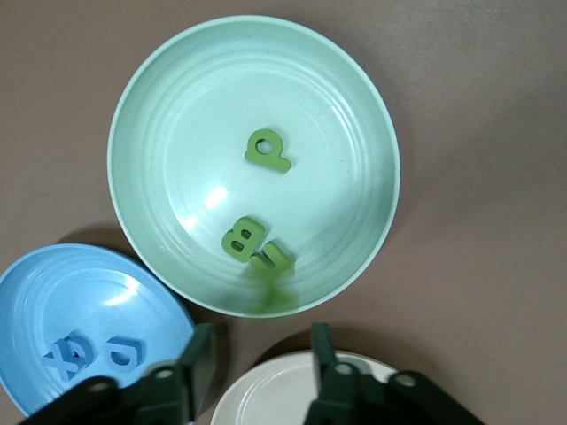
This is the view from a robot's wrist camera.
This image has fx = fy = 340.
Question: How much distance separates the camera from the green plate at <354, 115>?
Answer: Depth: 8.7 in.

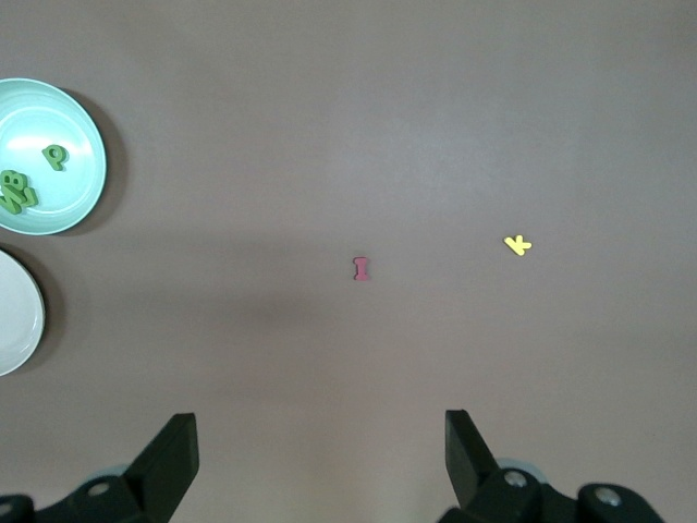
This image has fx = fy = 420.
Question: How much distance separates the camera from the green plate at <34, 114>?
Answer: Depth: 21.8 in.

